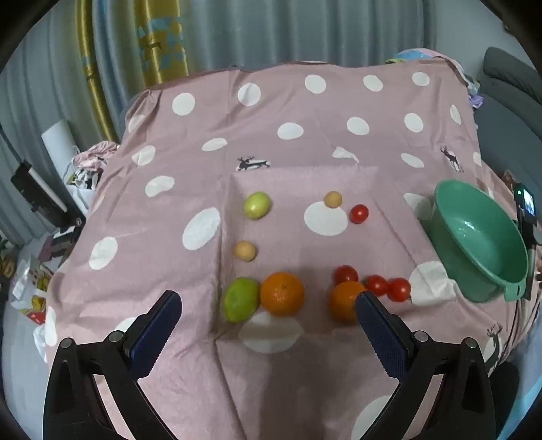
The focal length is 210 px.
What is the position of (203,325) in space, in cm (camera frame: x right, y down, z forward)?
(-6.5, 9.3, 18.4)

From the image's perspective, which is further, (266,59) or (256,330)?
(266,59)

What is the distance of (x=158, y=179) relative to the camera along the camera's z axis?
1.343 ft

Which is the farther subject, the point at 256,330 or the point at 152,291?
the point at 152,291

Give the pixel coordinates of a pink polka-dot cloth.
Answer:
(288,176)

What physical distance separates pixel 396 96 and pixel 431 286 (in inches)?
24.09

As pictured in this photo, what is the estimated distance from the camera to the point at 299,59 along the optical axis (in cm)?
77.1

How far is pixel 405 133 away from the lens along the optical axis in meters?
0.478

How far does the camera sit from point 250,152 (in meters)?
0.461

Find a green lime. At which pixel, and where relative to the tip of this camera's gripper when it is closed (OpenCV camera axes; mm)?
[240, 303], offset (-29, 38, 68)

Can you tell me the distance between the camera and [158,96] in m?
0.452

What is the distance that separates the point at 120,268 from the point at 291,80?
0.626 meters

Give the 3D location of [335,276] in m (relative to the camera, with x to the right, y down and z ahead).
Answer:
(0.075, 0.051, 0.223)

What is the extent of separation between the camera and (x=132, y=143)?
1.491 ft

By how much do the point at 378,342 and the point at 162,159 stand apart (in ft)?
1.863

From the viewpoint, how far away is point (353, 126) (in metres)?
0.506

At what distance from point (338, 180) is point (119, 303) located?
395mm

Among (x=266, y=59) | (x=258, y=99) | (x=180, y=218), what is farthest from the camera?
(x=266, y=59)

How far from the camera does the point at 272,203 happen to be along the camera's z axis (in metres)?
0.335

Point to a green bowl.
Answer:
[481,237]
